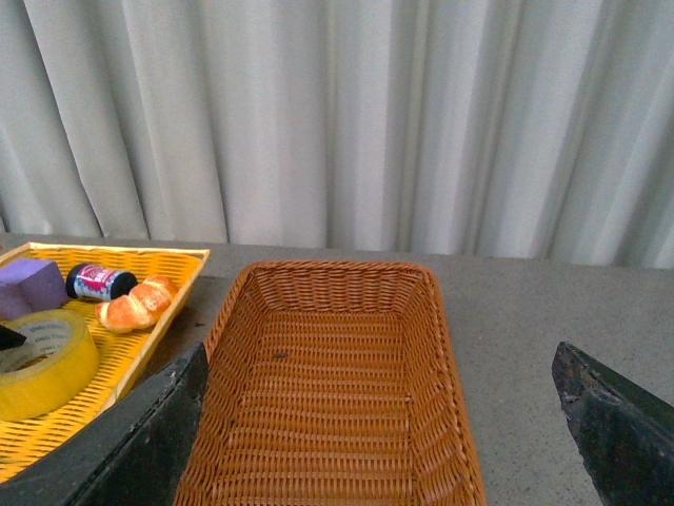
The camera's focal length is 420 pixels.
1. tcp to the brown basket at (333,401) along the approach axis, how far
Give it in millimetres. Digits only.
217
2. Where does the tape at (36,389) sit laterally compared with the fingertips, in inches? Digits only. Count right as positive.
-11.7
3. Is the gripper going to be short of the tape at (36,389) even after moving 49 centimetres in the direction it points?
no
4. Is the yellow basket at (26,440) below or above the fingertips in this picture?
below
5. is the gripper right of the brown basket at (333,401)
yes
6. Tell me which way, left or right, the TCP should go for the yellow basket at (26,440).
left
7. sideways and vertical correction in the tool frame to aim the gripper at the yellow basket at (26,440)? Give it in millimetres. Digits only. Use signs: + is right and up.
-299, -272
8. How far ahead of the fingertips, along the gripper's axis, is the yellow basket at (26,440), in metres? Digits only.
0.174
